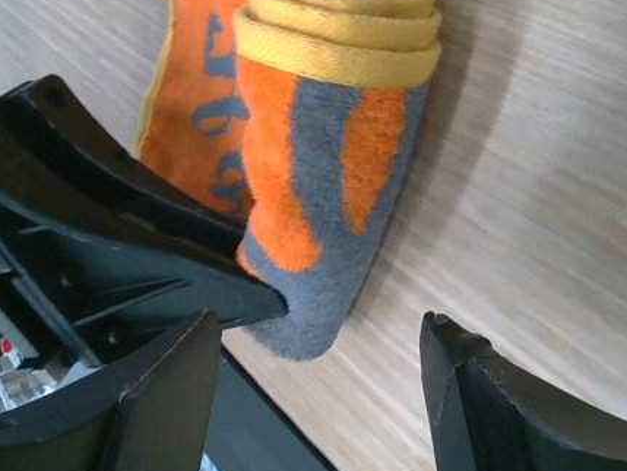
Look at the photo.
- Where along the depth axis is the roll at pixel (333, 157), counting from the camera, in cm?
= 16.2
- Along the viewing direction, how far away is pixel (377, 400), in cm?
= 23.6
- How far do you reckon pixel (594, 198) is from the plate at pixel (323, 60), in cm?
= not in frame
